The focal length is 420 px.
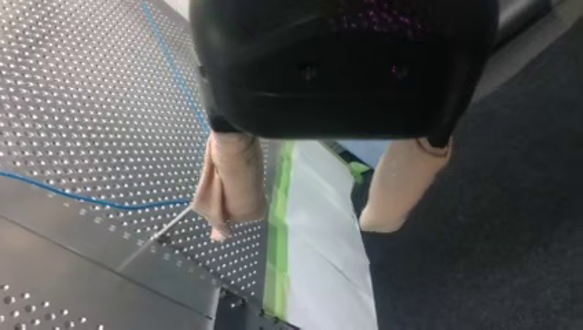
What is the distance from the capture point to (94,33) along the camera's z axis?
0.73 metres

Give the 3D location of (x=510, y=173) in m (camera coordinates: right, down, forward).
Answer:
(0.471, -0.009, 0.921)

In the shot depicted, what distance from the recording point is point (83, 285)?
458mm

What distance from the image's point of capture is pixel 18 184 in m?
0.47

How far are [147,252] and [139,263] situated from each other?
22mm

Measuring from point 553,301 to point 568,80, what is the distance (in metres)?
0.50

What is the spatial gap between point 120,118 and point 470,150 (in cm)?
78.8

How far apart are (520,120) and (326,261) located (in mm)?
559

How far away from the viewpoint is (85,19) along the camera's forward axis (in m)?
0.73

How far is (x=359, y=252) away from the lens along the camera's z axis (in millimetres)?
1009

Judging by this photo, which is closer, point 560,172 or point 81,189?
point 81,189

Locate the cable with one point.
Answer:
[88,200]

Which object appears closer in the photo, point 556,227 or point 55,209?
point 55,209

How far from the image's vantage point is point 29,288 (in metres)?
0.42

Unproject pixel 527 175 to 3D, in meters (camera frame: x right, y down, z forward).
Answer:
(0.492, -0.006, 0.894)

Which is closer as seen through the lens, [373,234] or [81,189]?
[81,189]

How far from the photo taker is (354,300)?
2.814 ft

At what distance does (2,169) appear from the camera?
1.525ft
